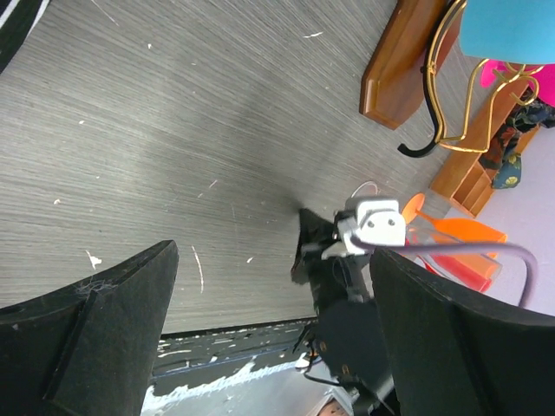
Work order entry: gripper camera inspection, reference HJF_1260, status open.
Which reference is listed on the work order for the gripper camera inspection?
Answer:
HJF_1260
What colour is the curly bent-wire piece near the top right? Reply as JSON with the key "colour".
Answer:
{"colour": "gold"}
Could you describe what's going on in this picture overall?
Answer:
A camera on a gripper looks at a scuffed grey surface with streaky grain, and the dark jaws show along the bottom edge. Most of the objects are crowded on the right, including wooden pieces, bent wire, and brightly coloured plastic items. The middle and left of the surface are mostly empty apart from scratches and small marks.
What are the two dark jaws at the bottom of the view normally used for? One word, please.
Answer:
Gripping
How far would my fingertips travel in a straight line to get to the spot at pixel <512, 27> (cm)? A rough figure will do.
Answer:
25
